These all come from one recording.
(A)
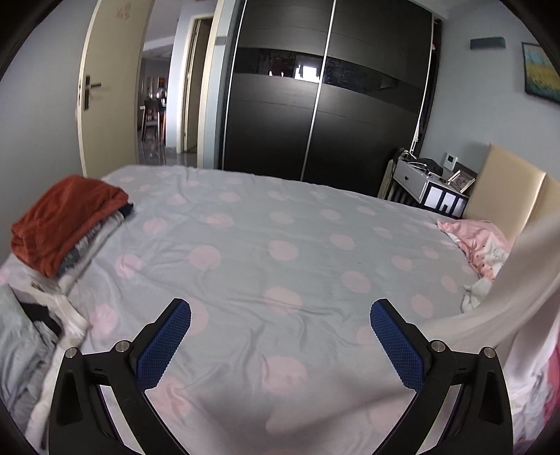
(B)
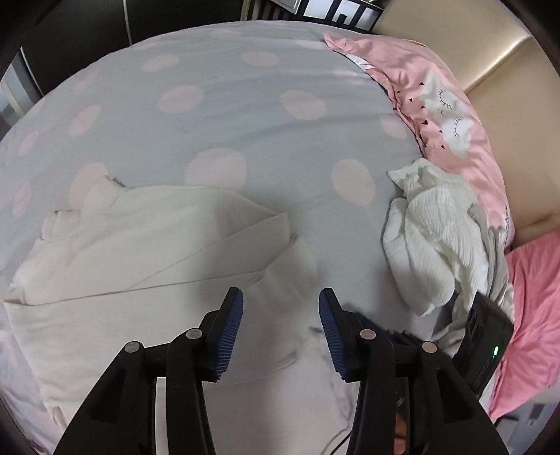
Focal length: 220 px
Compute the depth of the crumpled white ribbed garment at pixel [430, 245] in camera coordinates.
23.7 centimetres.

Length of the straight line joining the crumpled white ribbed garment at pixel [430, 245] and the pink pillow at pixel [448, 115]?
36.5 centimetres.

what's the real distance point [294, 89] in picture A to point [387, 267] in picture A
151.3 centimetres.

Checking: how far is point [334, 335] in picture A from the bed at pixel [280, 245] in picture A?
25.2 centimetres.

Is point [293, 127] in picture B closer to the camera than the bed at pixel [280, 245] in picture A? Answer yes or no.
Yes.

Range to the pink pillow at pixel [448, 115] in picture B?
32.9 centimetres.

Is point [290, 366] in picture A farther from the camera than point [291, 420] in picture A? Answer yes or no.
Yes.

